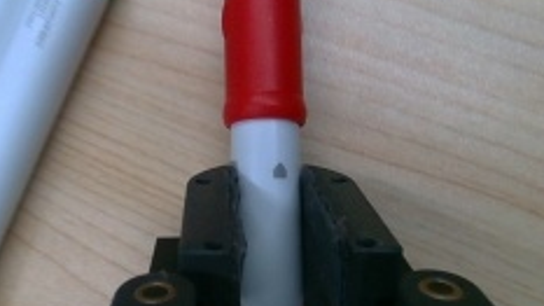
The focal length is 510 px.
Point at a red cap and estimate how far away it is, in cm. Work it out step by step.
Pixel: (260, 17)
Endpoints: (222, 19), (299, 17)
Span in the image = √((299 - 222)² + (19 - 17)²) = 77 px
True span ≈ 1.4 cm
Depth = focal length × true span / span in the image = 510 × 1.4 / 77 = 9.3 cm
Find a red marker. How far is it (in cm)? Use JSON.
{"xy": [262, 59], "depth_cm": 8.9}
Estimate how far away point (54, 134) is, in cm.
12.1
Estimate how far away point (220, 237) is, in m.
0.075
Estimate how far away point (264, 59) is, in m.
0.089
